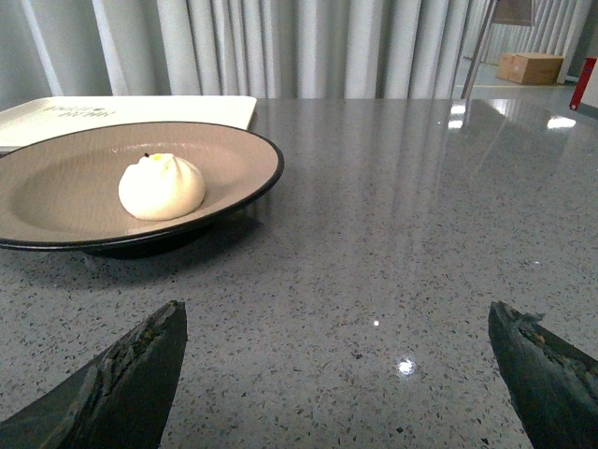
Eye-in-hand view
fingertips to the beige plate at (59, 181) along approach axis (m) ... 0.203
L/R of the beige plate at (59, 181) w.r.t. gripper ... left
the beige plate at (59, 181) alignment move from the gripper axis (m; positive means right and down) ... [-0.204, 0.048]
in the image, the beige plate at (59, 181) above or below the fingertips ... above
